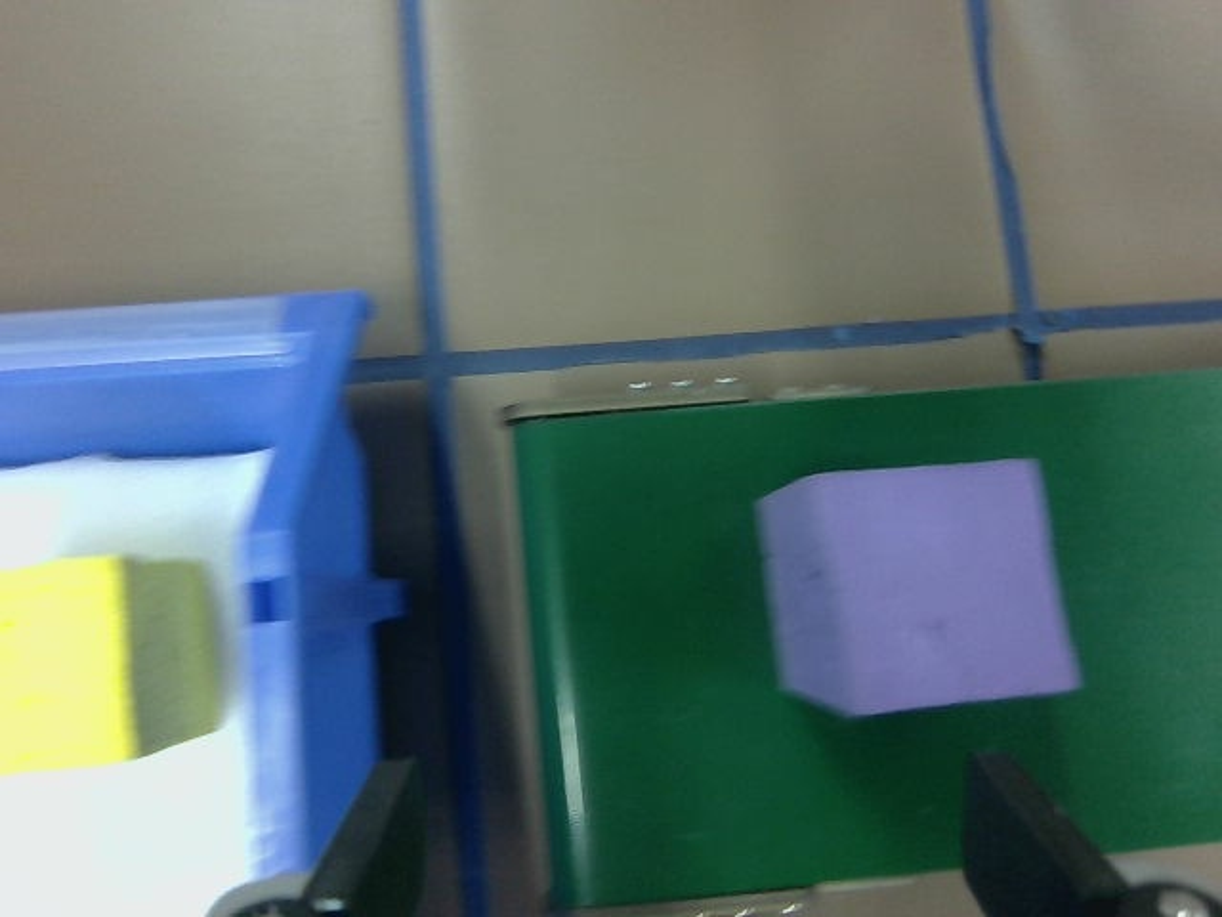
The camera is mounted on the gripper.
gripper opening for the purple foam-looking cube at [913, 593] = 8.0 cm
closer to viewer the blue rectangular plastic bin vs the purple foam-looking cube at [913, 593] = the purple foam-looking cube
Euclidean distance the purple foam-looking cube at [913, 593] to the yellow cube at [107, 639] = 22.3 cm
